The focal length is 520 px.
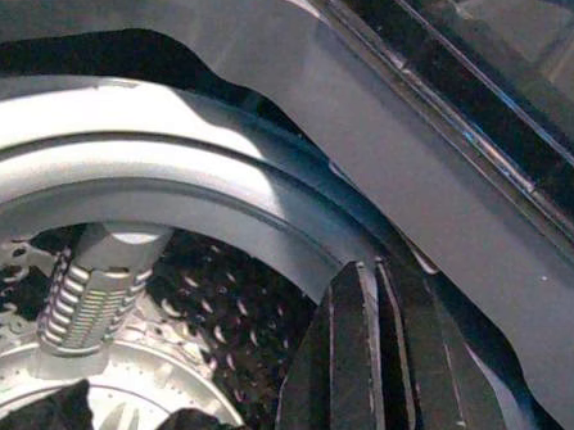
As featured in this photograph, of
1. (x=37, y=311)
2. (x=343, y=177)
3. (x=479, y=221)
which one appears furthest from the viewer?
(x=37, y=311)

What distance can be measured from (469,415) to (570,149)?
0.222 m

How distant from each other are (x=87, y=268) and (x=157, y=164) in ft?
0.410

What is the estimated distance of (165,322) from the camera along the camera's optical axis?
1.972ft

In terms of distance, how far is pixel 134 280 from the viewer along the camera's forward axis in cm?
42.7

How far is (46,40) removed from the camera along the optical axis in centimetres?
25.6

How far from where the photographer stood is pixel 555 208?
0.245 meters

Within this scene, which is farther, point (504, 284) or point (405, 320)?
point (504, 284)

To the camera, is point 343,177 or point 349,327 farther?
point 343,177

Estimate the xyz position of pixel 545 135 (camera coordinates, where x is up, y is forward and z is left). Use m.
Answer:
(0.039, 0.246, -0.127)

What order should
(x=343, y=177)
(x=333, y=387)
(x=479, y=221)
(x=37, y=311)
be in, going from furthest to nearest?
(x=37, y=311)
(x=343, y=177)
(x=479, y=221)
(x=333, y=387)

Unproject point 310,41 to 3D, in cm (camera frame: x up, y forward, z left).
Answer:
(9.4, 27.7, -1.3)

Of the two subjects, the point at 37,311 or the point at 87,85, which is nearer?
the point at 87,85

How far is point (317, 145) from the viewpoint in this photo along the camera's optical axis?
307 millimetres

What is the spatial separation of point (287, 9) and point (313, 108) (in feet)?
0.182

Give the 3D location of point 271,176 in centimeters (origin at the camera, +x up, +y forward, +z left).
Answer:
(2.5, 33.7, 1.0)

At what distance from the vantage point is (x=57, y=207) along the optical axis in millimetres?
302

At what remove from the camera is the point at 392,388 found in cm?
7.4

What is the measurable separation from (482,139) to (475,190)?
0.026 metres

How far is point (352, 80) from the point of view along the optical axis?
27.6 cm

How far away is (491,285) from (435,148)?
0.078m

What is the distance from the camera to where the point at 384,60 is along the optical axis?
0.878 feet
